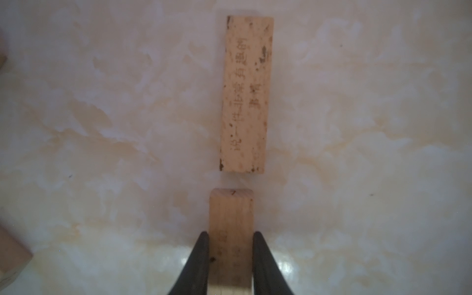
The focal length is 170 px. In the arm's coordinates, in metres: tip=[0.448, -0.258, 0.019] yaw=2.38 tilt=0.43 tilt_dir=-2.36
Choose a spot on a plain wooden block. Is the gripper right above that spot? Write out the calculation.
Plain wooden block: at (231, 212)
Where the gripper would land: (231, 239)
Gap right in the picture ≈ 0.000 m
Gap up in the picture ≈ 0.019 m
Picture right, in the arm's axes = (cos(yaw), sin(yaw)) = (cos(2.38), sin(2.38)) = (-0.724, 0.690)
Picture up, in the arm's axes = (-sin(yaw), cos(yaw)) = (-0.690, -0.724)
Move = gap right · picture right + gap up · picture up = 0.000 · (-0.724, 0.690) + 0.019 · (-0.690, -0.724) = (-0.013, -0.014) m
Target = tip + move = (0.448, -0.258) + (-0.013, -0.014) = (0.435, -0.272) m
Length of the move = √((-0.013)² + (-0.014)²) = 0.019 m
Lined up (within 0.02 m)? 0.019 < 0.02, so yes
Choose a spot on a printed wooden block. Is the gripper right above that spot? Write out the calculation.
Printed wooden block: at (245, 94)
Where the gripper would land: (231, 239)
Gap right in the picture ≈ 0.007 m
Gap up in the picture ≈ 0.075 m
Picture right, in the arm's axes = (cos(yaw), sin(yaw)) = (cos(2.38), sin(2.38)) = (-0.724, 0.690)
Picture up, in the arm's axes = (-sin(yaw), cos(yaw)) = (-0.690, -0.724)
Move = gap right · picture right + gap up · picture up = 0.007 · (-0.724, 0.690) + 0.075 · (-0.690, -0.724) = (-0.057, -0.049) m
Target = tip + move = (0.448, -0.258) + (-0.057, -0.049) = (0.391, -0.307) m
Length of the move = √((-0.057)² + (-0.049)²) = 0.075 m
Lined up (within 0.02 m)? 0.075 ≥ 0.02, so no
